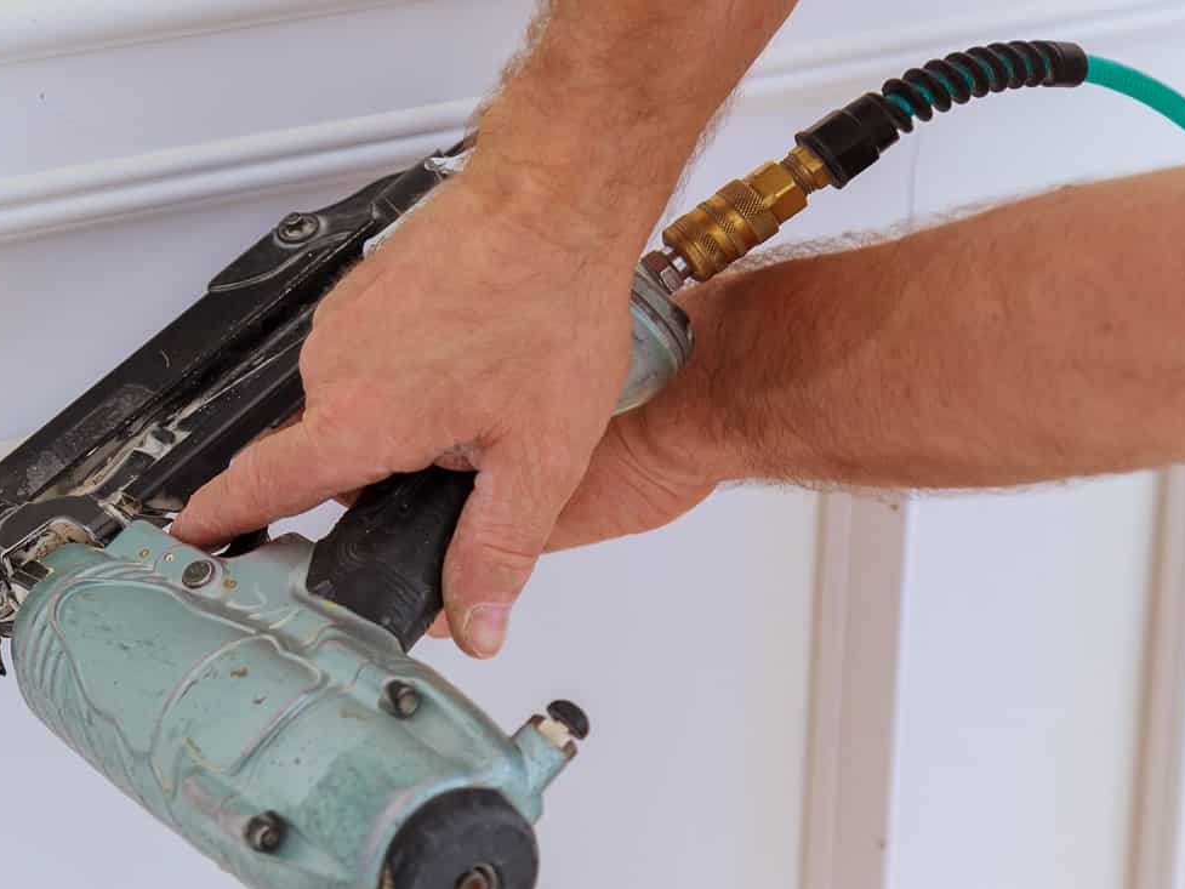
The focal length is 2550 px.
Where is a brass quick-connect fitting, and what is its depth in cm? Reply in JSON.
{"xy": [744, 214], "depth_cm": 87.5}
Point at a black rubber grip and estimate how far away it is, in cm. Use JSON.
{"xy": [393, 551], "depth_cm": 82.7}
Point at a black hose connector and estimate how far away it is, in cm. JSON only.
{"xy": [933, 95], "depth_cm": 90.3}
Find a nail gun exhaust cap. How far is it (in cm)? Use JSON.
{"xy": [456, 878], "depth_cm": 70.1}
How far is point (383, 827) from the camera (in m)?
0.71
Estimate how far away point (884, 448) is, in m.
0.94
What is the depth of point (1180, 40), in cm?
110.1
